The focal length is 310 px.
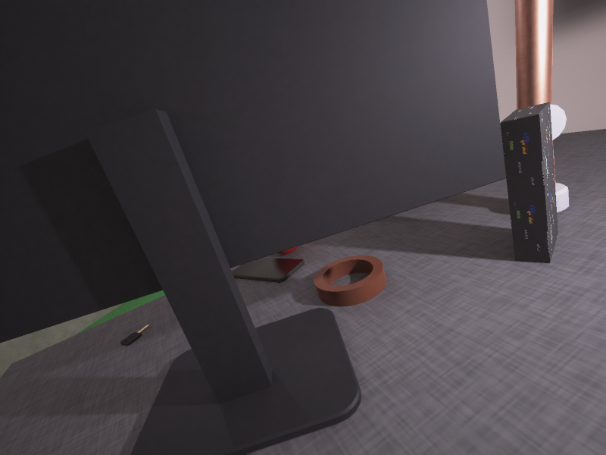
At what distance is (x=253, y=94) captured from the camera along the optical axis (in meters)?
0.257

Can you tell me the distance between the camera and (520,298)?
0.331 m

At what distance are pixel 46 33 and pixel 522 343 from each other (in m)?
0.467

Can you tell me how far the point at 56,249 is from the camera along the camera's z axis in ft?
0.904

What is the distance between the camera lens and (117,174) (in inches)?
9.40

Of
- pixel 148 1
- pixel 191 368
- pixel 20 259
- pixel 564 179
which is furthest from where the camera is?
pixel 564 179

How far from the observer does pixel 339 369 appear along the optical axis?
30.0 cm

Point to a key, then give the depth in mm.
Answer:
(132,337), 512 mm

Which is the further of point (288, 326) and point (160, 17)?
point (288, 326)

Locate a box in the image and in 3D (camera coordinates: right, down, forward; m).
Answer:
[531,182], at (0.260, -0.051, 0.349)

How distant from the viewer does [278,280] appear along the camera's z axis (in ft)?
1.782

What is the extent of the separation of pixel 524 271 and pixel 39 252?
513 mm

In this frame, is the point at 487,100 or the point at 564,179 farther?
the point at 564,179

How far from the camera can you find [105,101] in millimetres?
248

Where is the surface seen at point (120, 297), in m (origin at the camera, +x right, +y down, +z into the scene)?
(-0.174, 0.067, 0.293)

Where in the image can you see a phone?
(268, 269)

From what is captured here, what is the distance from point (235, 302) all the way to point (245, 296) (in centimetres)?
26.4

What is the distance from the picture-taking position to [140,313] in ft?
1.981

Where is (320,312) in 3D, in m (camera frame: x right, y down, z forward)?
(0.023, 0.111, 0.401)

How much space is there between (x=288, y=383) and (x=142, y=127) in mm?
263
